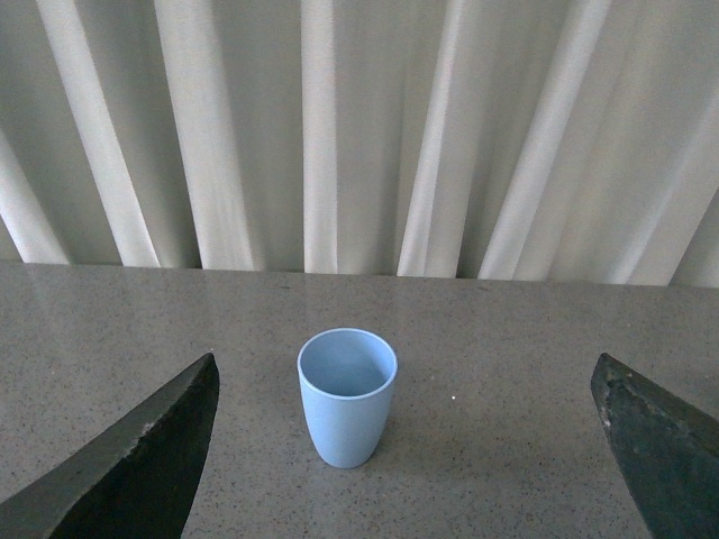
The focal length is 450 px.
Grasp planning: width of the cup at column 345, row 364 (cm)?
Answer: Approx. 6.8 cm.
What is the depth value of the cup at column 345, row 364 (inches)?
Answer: Approx. 15.9 in.
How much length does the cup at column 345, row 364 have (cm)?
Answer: Approx. 11.9 cm.
